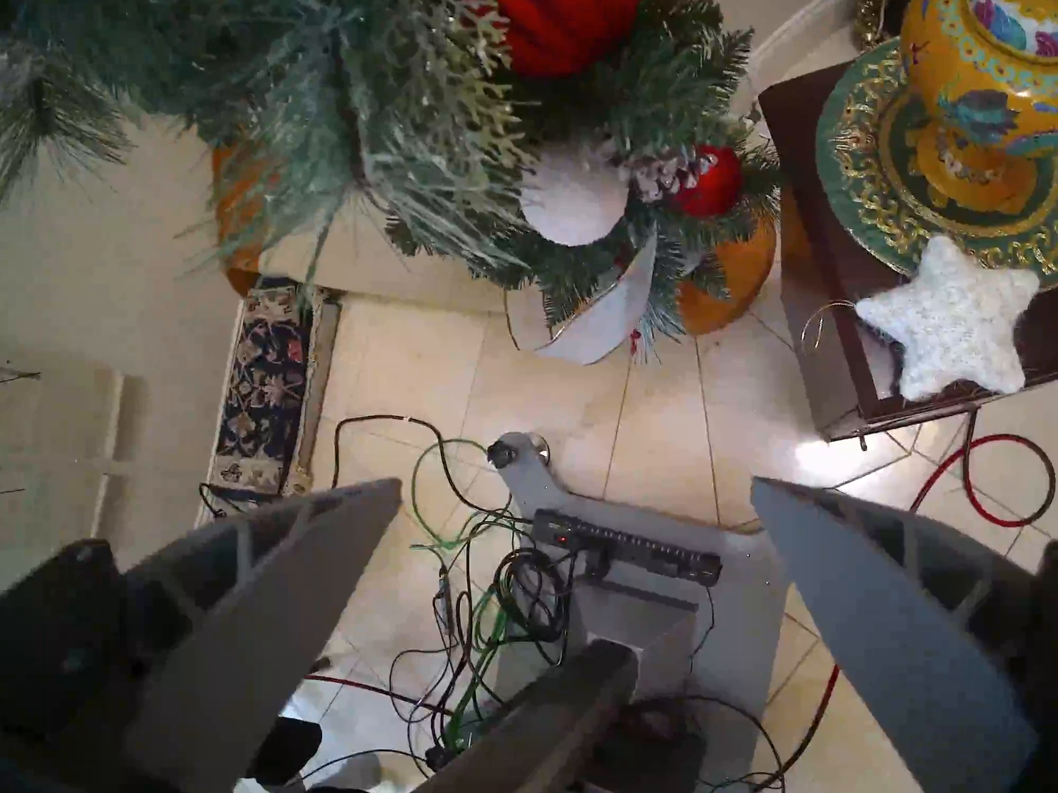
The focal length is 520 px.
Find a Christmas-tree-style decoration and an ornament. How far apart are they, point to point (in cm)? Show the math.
Christmas-tree-style decoration: pixel (346, 46), depth ≈ 14.4 cm
Ornament: pixel (949, 326), depth ≈ 32.7 cm
Difference across the image ≈ 33.2 cm
Depth difference = 32.7 - 14.4 = 18.3 cm
Total distance = sqrt(difference across the image^2 + depth difference^2) = sqrt(33.2^2 + 18.3^2) = 37.9 cm
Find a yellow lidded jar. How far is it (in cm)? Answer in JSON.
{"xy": [1006, 46], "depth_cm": 23.4}
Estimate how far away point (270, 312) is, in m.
1.456
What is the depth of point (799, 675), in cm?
92.1
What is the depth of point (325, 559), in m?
0.080
